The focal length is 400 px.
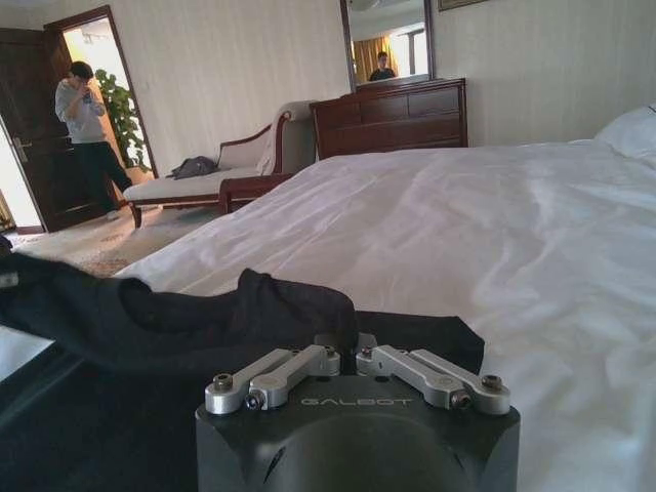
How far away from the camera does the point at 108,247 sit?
11.015ft

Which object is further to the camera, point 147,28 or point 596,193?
point 147,28

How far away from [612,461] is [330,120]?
3106 millimetres

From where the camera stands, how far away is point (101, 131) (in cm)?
441.8

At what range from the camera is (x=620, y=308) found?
41.2cm

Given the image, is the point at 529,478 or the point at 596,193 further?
the point at 596,193

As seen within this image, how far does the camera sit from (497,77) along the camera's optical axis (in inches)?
120.73

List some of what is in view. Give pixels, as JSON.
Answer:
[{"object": "T-shirt", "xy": [153, 319]}]

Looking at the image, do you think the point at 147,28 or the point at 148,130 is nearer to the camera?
the point at 147,28

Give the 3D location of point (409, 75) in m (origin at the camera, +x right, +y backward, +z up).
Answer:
(0.699, -3.227, 1.411)

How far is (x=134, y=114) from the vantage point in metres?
4.725

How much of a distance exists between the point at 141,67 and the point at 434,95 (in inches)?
117.38

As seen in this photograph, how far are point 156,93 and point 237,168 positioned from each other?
4.065ft

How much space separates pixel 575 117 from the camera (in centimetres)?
298.9

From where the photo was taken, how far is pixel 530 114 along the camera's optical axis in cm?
308.1

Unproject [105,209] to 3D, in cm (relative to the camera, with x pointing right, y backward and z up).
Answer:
(-253.9, -463.8, 46.5)

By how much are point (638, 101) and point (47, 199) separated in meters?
5.336

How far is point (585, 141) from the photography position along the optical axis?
1330mm
